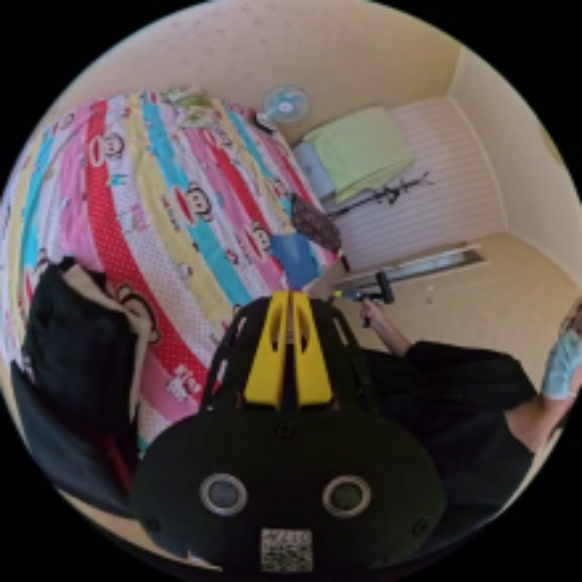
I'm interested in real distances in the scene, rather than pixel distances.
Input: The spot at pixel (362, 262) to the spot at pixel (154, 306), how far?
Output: 3.23 metres.
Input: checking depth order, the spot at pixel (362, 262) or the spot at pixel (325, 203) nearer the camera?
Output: The spot at pixel (325, 203).
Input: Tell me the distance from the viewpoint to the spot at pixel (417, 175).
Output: 1.70 metres.
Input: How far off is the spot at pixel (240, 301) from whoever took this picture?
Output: 0.74 metres.
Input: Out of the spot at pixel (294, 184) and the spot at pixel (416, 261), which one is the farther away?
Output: The spot at pixel (416, 261).
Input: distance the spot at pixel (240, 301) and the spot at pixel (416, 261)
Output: 2.42 metres.
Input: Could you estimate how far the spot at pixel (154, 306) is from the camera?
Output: 0.47 metres.
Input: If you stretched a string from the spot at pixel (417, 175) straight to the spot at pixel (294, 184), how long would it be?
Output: 2.04 metres.
